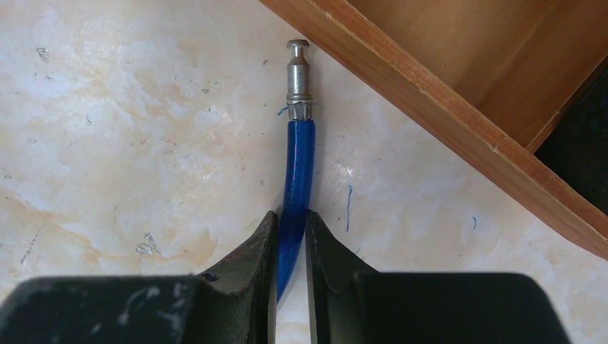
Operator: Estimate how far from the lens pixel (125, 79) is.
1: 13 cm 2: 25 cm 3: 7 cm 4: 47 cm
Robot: 1
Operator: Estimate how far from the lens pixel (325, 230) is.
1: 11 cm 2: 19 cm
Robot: 1
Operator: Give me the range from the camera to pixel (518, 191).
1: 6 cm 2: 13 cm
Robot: 2
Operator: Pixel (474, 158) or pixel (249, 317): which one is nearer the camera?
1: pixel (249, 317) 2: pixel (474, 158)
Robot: 1
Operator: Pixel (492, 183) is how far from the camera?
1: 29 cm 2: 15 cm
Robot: 2
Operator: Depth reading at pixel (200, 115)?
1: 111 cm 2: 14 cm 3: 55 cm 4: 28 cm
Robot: 2
